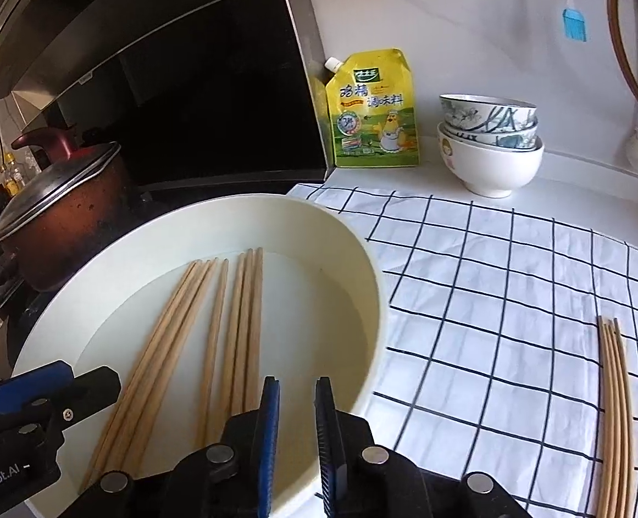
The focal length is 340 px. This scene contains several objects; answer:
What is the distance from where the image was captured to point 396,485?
0.193ft

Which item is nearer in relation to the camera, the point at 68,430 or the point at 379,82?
the point at 68,430

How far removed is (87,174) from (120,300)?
0.13 m

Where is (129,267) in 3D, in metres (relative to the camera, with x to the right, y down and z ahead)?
(-0.187, 0.003, 0.298)

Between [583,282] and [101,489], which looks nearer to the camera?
[101,489]

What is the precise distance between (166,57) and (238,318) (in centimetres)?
44.3

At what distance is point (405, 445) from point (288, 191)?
1.080ft

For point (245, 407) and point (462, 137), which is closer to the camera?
point (245, 407)

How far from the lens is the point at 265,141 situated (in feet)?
1.57

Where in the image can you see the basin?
(365, 289)

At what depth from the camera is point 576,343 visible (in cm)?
20.3

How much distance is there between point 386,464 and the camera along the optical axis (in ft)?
0.22

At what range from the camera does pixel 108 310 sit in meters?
0.29

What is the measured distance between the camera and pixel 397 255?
315 mm

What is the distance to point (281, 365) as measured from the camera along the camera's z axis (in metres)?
0.21

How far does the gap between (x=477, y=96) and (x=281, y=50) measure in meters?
0.26

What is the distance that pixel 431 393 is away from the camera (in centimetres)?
20.3

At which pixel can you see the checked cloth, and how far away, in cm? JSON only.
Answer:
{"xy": [514, 295], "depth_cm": 25.3}

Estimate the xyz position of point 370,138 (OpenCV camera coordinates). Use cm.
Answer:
(7.5, -17.4, 46.0)
